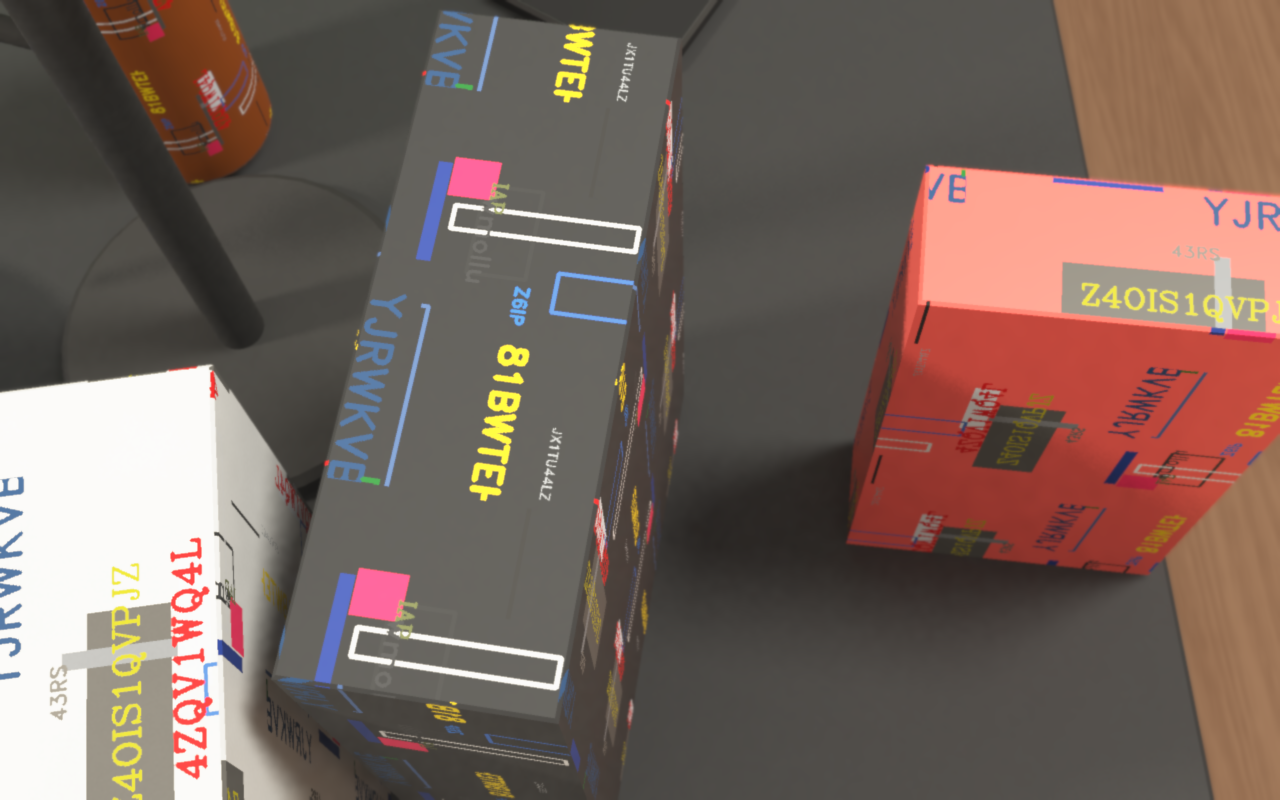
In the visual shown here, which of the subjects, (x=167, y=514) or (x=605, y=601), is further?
(x=605, y=601)

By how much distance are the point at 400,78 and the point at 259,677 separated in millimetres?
311

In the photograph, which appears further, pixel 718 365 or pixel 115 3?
pixel 718 365

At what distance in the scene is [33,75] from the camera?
1.972 feet

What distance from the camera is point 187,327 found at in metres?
0.543

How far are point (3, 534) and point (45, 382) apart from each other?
0.242 meters

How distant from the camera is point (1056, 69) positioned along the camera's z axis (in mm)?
589

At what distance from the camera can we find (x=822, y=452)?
534 mm

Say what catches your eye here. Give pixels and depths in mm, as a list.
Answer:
- box [505,424]: 320 mm

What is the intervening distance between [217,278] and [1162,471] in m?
0.285

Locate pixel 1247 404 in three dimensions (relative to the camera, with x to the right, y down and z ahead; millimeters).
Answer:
(147, 1, 386)

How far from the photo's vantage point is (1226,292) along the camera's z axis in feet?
1.168

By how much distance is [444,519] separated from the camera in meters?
0.313

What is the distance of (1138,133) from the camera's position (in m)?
1.514

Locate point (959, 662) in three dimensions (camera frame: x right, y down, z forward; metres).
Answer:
(0.101, 0.083, 0.505)

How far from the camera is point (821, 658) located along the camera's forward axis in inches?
19.96

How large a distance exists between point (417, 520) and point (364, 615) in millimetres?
21

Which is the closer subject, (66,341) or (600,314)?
(600,314)
